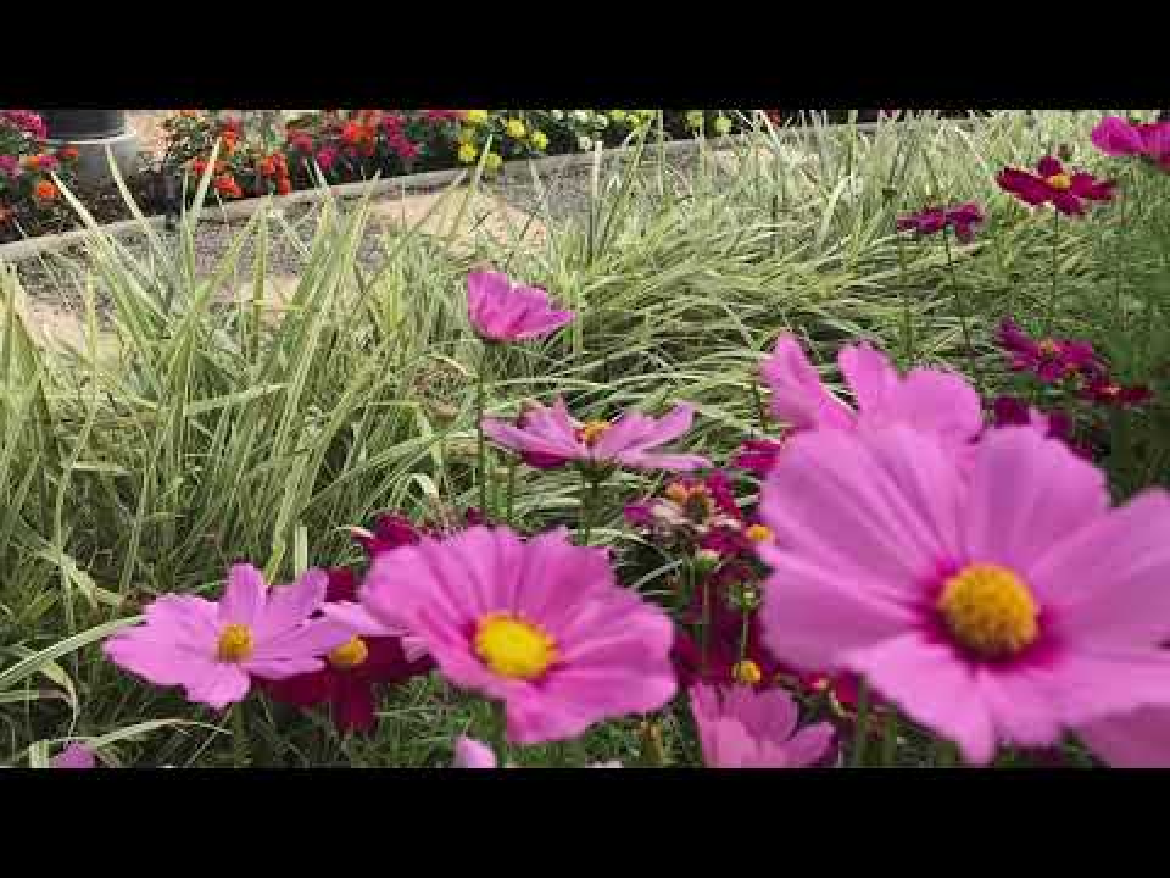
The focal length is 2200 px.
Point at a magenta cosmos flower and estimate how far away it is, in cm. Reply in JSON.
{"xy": [530, 628], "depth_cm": 48.7}
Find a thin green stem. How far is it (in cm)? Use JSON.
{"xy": [478, 428], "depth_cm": 73.1}
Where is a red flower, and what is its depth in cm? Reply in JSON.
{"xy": [349, 669], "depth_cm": 59.7}
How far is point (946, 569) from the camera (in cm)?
45.4
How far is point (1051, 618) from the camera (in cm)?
44.8
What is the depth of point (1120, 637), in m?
0.437
